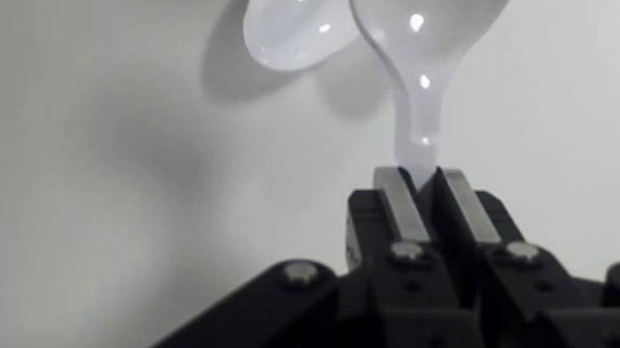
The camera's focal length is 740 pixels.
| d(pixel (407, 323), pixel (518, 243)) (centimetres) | 3.9 |
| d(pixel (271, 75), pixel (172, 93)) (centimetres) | 3.4 |
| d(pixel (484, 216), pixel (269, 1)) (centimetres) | 11.1 |
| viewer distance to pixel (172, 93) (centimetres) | 24.4 |
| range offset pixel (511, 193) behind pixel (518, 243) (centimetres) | 10.3 |
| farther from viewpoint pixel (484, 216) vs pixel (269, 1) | pixel (269, 1) |
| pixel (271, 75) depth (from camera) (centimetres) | 24.1 |
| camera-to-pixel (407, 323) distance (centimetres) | 10.2 |
